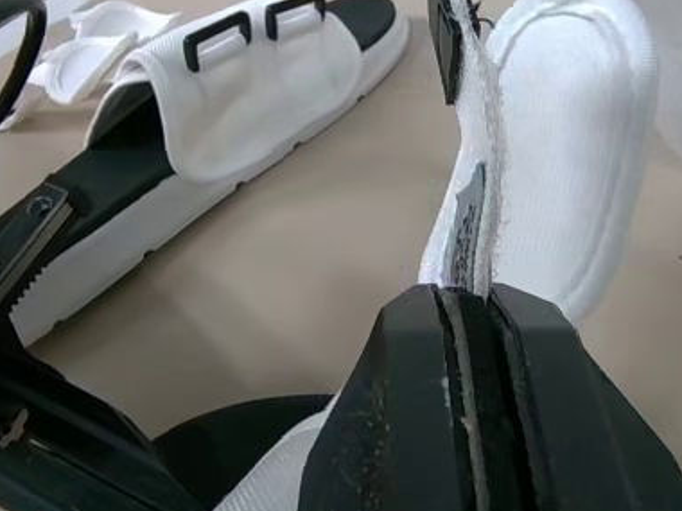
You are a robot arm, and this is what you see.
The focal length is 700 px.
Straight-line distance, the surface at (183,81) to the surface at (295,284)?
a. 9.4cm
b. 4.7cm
a.
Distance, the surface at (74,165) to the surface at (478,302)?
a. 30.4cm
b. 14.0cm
a.
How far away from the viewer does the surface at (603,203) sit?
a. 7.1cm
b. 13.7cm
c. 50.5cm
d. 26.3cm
b.
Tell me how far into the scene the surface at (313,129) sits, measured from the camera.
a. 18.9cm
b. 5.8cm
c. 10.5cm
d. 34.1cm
d.
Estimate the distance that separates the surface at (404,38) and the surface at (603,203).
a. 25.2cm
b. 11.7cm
a.
